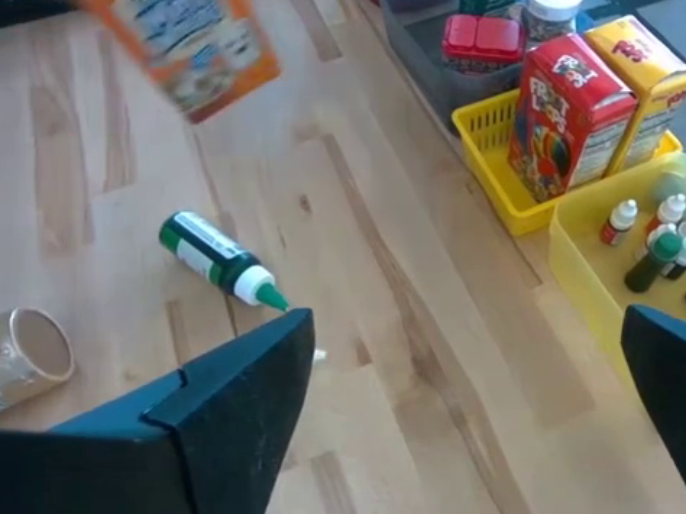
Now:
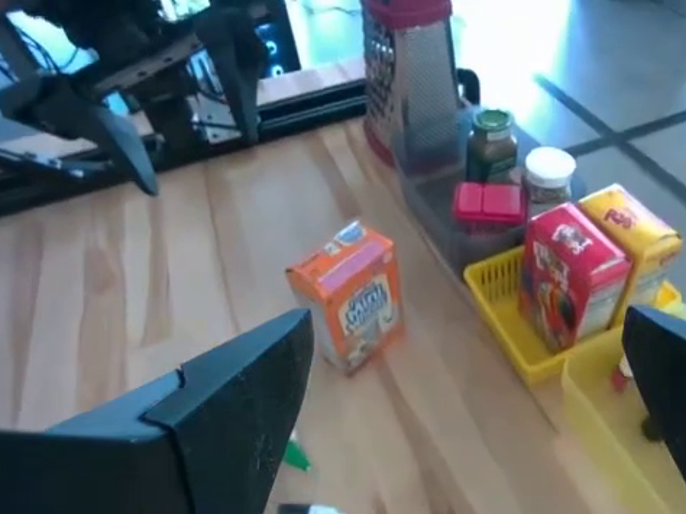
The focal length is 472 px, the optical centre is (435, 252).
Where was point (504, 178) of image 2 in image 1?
[502, 14]
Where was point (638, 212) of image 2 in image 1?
[651, 44]
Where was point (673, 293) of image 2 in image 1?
[675, 143]
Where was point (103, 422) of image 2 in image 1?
on the gripper
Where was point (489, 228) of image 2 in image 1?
[483, 66]
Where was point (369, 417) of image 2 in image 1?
[350, 264]
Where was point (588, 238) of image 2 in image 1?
[592, 70]
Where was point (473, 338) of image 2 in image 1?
[460, 189]
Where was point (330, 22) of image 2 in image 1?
out of view
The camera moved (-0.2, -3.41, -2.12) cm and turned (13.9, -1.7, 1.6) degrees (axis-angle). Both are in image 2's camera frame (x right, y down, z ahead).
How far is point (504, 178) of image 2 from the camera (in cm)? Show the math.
Same point in image 1: (502, 14)
Lens distortion: small
Corrected for the turn = (502, 14) rotated by (-13.9, 1.7, -1.6) degrees = (505, 142)
Disparity in y = 142 − 178 = -36 px
Pixels from centre = 142 − 252 = -110 px
Depth = (focal length × move down − pixels from centre × move ahead) / disparity = (472 × (-3.41) − (-110) × (-2.12)) / (-36) = (-1609.52 − 233.2) / (-36) = -1842.72 / (-36) = 51.2 cm
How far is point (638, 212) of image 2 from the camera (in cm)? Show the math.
Same point in image 1: (651, 44)
Lens distortion: small
Corrected for the turn = (651, 44) rotated by (-13.9, 1.7, -1.6) degrees = (648, 162)
Disparity in y = 162 − 212 = -50 px
Pixels from centre = 162 − 252 = -90 px
Depth = (focal length × move down − pixels from centre × move ahead) / disparity = (472 × (-3.41) − (-90) × (-2.12)) / (-50) = (-1609.52 − 190.8) / (-50) = -1800.32 / (-50) = 36.0 cm
